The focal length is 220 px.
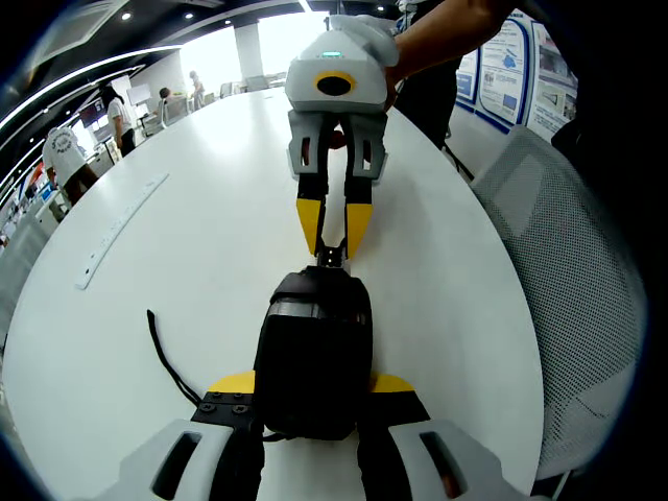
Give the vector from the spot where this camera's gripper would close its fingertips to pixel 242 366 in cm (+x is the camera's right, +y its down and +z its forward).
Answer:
(-6.3, 1.7, 2.9)

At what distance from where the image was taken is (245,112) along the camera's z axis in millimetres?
655

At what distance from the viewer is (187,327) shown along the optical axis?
163mm

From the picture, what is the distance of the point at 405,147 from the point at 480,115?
1663 mm

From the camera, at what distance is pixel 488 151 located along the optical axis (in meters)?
1.212

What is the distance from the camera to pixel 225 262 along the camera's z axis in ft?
0.677

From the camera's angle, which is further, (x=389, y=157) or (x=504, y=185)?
(x=389, y=157)

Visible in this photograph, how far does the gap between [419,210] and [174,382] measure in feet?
1.025

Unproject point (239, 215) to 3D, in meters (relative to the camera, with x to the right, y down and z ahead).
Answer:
(-0.102, -0.060, 0.251)

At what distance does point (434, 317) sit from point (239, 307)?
164mm

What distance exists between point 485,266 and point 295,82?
0.252m

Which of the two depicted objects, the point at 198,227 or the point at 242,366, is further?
the point at 198,227

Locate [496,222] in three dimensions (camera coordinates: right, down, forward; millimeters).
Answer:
(273, -67, 268)

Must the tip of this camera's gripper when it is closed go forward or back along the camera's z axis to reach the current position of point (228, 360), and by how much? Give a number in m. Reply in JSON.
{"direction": "forward", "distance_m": 0.032}

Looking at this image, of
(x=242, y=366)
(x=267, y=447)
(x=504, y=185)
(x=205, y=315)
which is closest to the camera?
(x=267, y=447)

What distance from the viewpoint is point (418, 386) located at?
5.21 inches

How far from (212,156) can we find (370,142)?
1.231 ft

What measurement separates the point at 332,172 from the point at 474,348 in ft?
0.934

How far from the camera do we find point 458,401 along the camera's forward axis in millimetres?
120

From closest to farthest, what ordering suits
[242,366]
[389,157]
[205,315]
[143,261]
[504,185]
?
[242,366], [205,315], [143,261], [504,185], [389,157]

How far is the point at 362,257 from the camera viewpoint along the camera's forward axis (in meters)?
0.206

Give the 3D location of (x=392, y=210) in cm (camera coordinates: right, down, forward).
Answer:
(8.3, -6.5, 25.0)

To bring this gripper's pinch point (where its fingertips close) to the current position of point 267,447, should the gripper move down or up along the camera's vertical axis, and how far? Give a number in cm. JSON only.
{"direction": "down", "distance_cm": 6.4}

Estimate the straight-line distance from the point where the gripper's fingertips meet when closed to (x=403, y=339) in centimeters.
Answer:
7.0

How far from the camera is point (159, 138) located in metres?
0.649

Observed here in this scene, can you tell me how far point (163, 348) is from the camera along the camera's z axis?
149 millimetres
